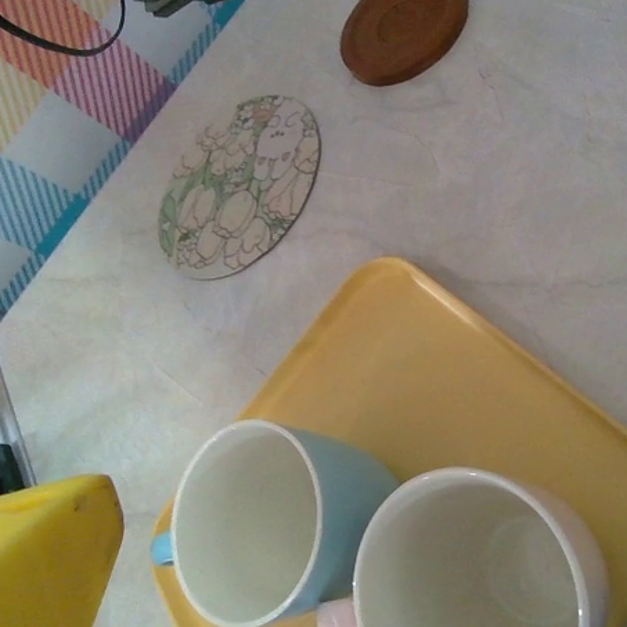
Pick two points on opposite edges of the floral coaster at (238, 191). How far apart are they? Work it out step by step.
Physical span ≈ 17.9 cm
Edges: (176, 268), (304, 106)
Span in the image = √((304 - 176)² + (268 - 106)²) = 206 px
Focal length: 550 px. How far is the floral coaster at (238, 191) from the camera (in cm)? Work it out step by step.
Distance from the camera = focal length × physical span / span in the image = 550 × 17.9 / 206 = 47.8 cm
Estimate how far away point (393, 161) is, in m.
0.395
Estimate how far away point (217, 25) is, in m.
0.636
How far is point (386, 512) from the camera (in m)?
0.200
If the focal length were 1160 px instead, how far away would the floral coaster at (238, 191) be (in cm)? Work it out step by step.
Distance from the camera = focal length × physical span / span in the image = 1160 × 17.9 / 206 = 100.8 cm
